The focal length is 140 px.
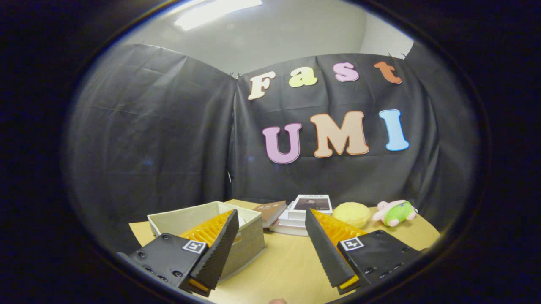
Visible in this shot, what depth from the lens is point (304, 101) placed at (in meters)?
0.989

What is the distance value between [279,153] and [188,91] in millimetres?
945

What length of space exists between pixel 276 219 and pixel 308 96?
0.994 meters

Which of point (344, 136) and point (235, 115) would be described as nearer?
point (344, 136)

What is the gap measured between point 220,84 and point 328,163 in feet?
4.196

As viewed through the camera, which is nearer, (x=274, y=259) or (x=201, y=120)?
(x=274, y=259)

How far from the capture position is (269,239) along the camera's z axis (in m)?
0.436

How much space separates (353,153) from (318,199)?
1.512 ft

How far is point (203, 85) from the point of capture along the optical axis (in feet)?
3.108

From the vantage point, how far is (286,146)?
3.487ft

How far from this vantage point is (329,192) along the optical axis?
885mm

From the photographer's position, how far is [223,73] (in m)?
1.140

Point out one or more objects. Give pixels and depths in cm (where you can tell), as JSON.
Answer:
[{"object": "wooden table", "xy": [287, 261]}, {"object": "pale rectangular storage box", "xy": [249, 242], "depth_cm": 29.1}, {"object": "round yellow cushion", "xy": [351, 214], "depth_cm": 43.1}, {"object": "pink-and-green plush toy", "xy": [395, 212]}]

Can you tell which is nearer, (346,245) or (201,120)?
(346,245)

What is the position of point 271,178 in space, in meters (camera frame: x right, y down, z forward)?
(-0.017, 0.198, 1.092)

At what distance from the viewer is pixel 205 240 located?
7.6 centimetres

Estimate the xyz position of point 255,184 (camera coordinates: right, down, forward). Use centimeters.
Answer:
(-15.2, 26.1, 113.5)

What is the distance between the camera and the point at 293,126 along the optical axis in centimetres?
103.6
